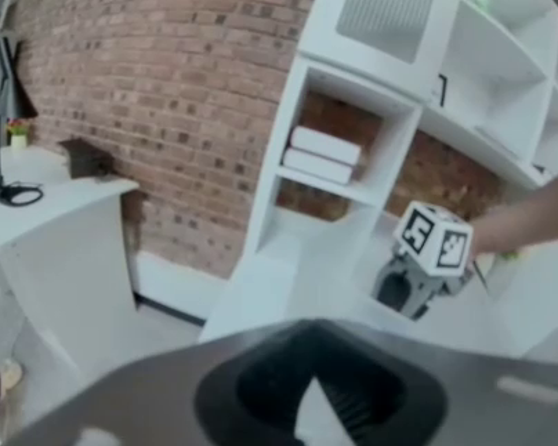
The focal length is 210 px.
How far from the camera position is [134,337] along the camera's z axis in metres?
0.93

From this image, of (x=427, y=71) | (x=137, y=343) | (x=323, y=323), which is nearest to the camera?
(x=323, y=323)

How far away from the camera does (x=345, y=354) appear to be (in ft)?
0.25

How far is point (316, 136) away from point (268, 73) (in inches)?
15.10

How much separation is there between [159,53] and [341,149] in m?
0.82

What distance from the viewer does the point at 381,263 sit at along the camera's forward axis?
38.0 cm

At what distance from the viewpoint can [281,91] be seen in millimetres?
646

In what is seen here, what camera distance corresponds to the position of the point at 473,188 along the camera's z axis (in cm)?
64.7

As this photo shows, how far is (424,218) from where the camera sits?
223 mm

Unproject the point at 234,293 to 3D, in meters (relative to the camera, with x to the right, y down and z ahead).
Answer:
(-0.098, 0.151, 0.438)

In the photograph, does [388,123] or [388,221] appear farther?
[388,123]

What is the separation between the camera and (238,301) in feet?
1.38

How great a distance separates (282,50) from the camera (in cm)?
58.9

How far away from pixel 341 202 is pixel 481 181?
2.084ft

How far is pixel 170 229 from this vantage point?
0.94 metres

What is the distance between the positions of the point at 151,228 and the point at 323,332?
106.9cm

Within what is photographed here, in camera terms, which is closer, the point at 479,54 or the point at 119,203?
the point at 479,54

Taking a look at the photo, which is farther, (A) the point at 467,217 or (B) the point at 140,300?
(B) the point at 140,300

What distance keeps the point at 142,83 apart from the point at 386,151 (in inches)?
37.18

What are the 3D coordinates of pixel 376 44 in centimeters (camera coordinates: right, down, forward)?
(18.3, -36.2, 30.8)

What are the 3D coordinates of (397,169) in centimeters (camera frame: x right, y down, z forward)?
(26.6, -12.3, 41.5)

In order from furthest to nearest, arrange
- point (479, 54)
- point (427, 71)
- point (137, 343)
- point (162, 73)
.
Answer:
point (137, 343)
point (162, 73)
point (479, 54)
point (427, 71)

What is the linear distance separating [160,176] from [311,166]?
26.96 inches
